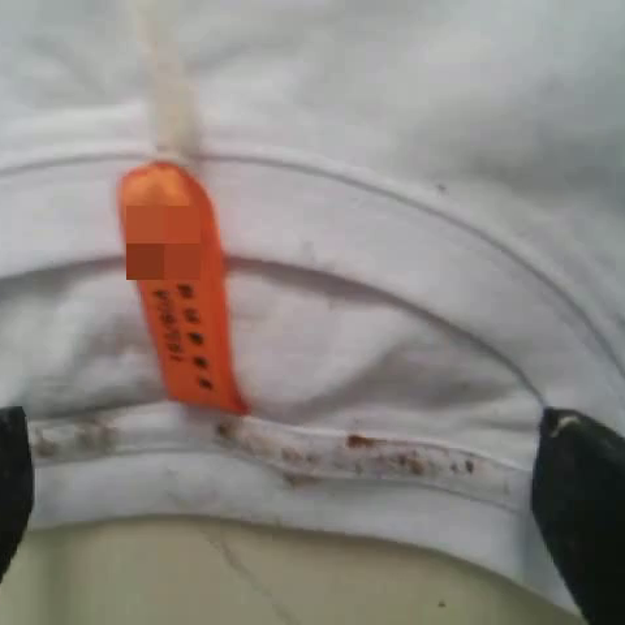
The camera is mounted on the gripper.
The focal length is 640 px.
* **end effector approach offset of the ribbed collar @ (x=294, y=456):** 1.1 cm
